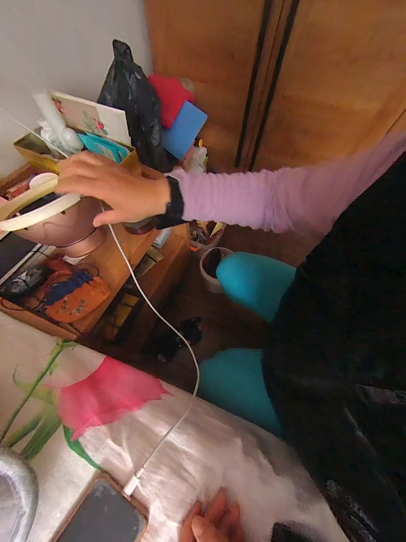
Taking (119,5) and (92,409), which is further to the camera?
(119,5)

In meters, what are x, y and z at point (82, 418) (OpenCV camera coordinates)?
(-0.161, 0.197, 0.249)

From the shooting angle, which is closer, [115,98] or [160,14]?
[115,98]

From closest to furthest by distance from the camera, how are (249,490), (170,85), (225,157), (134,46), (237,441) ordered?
(249,490) < (237,441) < (170,85) < (134,46) < (225,157)

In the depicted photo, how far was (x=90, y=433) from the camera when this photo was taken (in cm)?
24.2

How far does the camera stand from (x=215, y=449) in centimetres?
26.6

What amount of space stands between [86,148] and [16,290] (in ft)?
1.322

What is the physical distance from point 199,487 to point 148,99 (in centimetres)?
77.8

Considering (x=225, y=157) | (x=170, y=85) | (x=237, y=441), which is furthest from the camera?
(x=225, y=157)

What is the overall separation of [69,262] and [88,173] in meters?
0.213

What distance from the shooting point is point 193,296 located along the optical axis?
85.0 cm

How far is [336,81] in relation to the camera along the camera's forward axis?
2.004ft

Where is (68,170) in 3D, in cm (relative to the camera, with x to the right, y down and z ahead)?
(-18.7, -13.9, 25.9)

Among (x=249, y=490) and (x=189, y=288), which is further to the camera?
(x=189, y=288)

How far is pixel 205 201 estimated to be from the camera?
0.300 metres

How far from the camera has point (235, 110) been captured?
0.816m

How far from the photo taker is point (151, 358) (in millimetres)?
663

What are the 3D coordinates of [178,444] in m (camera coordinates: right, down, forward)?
(-0.034, 0.242, 0.262)

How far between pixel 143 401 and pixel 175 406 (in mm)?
52

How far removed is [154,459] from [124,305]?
321mm

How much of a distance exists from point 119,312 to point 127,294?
0.052m

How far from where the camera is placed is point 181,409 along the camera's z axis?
0.978 ft

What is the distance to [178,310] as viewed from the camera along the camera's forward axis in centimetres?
79.5
